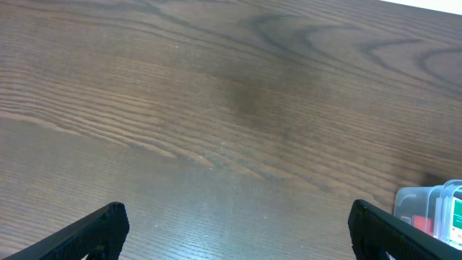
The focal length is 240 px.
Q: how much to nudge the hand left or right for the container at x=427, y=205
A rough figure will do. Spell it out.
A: twenty-five centimetres right
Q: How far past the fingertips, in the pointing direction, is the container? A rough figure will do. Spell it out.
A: fifteen centimetres
